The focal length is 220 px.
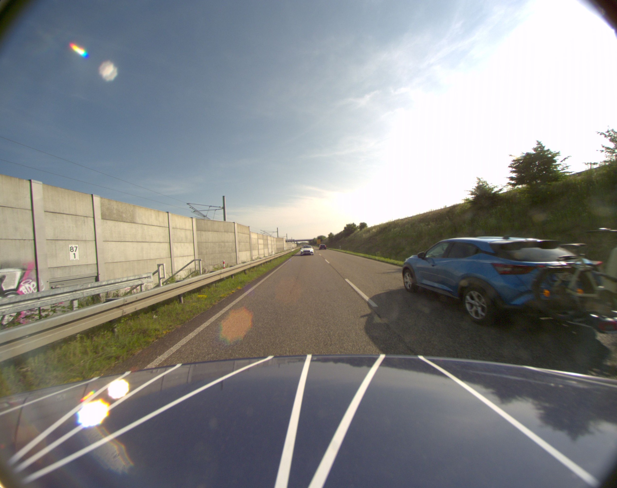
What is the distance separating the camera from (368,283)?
899cm

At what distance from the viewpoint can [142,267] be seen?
12008 millimetres

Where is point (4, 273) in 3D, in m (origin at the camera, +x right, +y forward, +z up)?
(-9.28, 6.59, -0.82)

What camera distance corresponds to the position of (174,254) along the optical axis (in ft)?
48.8

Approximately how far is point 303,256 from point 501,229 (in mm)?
20566

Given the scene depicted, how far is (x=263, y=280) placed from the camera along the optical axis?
1057 cm

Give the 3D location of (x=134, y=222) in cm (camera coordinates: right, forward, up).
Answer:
(-942, 1165, 127)

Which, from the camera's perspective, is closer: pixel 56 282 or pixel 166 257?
pixel 56 282

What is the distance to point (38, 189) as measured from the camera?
24.7 ft

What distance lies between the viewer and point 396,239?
2710 centimetres

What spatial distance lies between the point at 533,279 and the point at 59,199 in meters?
13.7

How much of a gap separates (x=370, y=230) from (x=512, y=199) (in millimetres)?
33493

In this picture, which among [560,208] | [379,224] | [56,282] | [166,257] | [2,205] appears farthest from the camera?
[379,224]

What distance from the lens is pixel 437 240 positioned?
58.0 feet

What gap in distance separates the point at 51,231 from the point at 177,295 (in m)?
6.87

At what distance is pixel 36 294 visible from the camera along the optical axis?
288 inches

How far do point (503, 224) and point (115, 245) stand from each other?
21.1 metres

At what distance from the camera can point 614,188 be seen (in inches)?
369

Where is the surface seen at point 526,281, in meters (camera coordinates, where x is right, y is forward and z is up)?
(2.99, 2.99, -0.49)

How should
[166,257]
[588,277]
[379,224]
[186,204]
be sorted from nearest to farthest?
[588,277], [166,257], [186,204], [379,224]

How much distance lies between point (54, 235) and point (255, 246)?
94.6ft

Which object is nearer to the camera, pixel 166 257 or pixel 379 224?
pixel 166 257

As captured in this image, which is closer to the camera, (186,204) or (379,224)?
(186,204)
